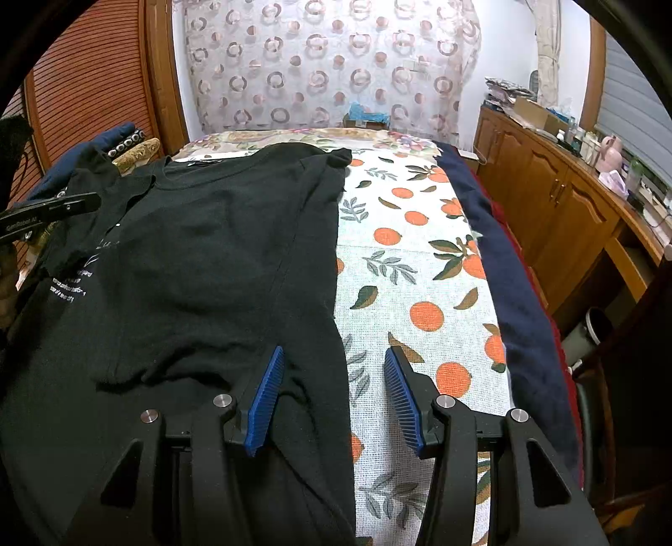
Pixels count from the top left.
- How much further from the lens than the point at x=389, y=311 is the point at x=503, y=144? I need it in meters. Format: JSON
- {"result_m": 1.106}
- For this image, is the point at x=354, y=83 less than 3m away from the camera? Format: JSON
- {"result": true}
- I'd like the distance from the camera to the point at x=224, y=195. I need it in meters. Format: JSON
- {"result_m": 0.216}
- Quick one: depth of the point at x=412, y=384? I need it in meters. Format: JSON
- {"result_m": 0.087}
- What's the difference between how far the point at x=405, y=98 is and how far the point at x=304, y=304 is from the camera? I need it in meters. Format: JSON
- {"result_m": 1.392}
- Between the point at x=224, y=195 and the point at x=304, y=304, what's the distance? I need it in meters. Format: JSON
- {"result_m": 0.148}
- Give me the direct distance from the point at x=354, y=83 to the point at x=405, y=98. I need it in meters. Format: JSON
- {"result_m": 0.393}
